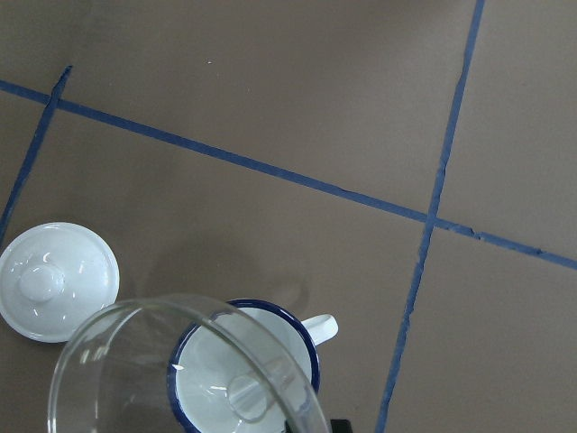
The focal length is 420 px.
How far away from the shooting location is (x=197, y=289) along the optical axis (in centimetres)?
40.6

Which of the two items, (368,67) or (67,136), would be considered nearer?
(67,136)

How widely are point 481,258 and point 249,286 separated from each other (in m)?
0.246

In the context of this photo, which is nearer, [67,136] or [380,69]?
[67,136]

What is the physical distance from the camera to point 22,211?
396 millimetres

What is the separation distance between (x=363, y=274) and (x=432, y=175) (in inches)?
5.13

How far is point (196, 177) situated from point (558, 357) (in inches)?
16.66

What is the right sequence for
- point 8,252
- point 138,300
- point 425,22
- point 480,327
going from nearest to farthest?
point 138,300, point 8,252, point 480,327, point 425,22

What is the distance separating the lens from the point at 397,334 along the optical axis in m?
0.424

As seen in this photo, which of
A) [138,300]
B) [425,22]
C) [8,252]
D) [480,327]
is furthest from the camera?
[425,22]

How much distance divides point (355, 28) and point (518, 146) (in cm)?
22.3

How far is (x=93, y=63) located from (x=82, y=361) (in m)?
0.287

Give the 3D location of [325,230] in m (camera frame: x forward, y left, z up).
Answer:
(0.427, -0.037, -0.012)

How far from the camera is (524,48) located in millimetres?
481

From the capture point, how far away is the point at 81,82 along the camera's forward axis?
41.4 cm

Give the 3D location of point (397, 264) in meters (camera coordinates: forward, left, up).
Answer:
(0.432, -0.111, -0.047)

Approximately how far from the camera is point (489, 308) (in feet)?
1.439

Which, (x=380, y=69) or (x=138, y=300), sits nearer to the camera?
(x=138, y=300)

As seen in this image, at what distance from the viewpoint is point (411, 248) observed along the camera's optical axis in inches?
17.15

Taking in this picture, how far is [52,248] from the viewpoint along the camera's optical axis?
380mm

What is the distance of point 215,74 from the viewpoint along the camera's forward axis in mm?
432

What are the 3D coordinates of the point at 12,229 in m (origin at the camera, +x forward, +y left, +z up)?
(0.394, 0.261, -0.010)

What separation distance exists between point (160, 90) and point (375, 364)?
1.146ft
